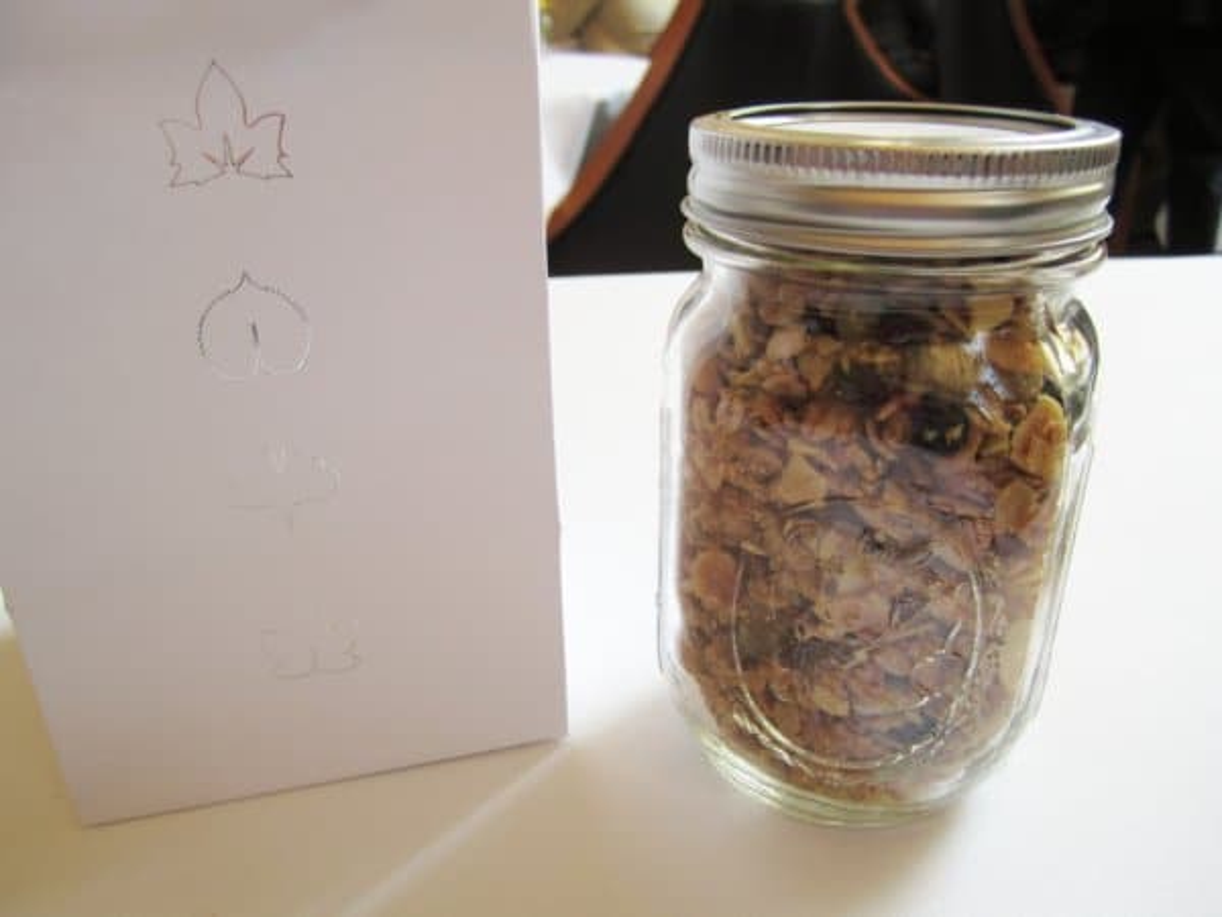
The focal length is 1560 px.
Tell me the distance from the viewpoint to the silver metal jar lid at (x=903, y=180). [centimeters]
about 26.1 centimeters
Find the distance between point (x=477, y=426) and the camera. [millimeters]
about 296 millimeters
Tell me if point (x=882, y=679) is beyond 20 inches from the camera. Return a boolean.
false
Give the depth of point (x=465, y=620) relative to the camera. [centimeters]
about 31.6 centimeters
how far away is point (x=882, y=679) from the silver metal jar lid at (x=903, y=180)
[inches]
about 3.7 inches
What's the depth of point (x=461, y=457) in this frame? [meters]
about 0.299 meters
